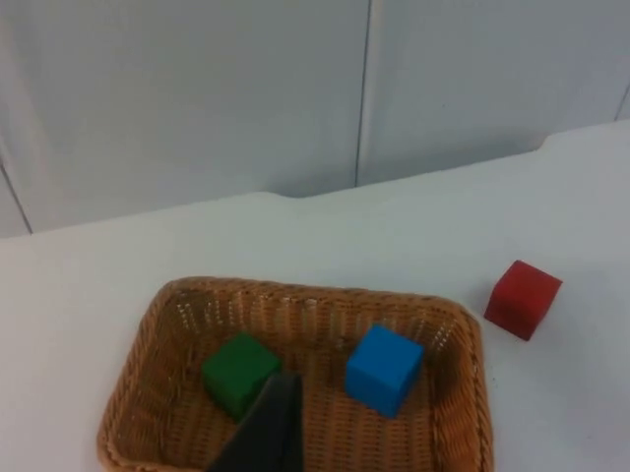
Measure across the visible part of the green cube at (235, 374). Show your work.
Physical size ≈ 6.0 cm
Edges: (215, 400), (260, 344)
Apparent size = sqrt((260 - 215)^2 + (400 - 344)^2) = 72 px
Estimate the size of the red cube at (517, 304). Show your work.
Physical size ≈ 6.7 cm
Edges: (505, 328), (537, 269)
Apparent size = sqrt((537 - 505)^2 + (328 - 269)^2) = 67 px
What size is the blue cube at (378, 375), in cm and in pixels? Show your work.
Physical size ≈ 6.5 cm
Edges: (364, 402), (400, 336)
Apparent size = sqrt((400 - 364)^2 + (402 - 336)^2) = 75 px
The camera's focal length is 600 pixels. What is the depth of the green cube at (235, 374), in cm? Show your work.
Distance = focal length * physical size / apparent size = 600 * 6.0 / 72 = 50.0 cm
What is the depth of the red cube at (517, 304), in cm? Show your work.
Distance = focal length * physical size / apparent size = 600 * 6.7 / 67 = 60.0 cm
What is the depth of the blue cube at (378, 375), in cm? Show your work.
Distance = focal length * physical size / apparent size = 600 * 6.5 / 75 = 52.0 cm
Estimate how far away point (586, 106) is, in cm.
84.7
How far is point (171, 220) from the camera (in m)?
0.71
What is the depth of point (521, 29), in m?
0.71
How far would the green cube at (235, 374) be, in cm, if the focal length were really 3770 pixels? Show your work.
Distance = focal length * physical size / apparent size = 3770 * 6.0 / 72 = 314.2 cm
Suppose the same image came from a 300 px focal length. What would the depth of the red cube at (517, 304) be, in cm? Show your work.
Distance = focal length * physical size / apparent size = 300 * 6.7 / 67 = 30.0 cm
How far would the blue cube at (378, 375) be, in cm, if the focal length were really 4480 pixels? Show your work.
Distance = focal length * physical size / apparent size = 4480 * 6.5 / 75 = 388.3 cm
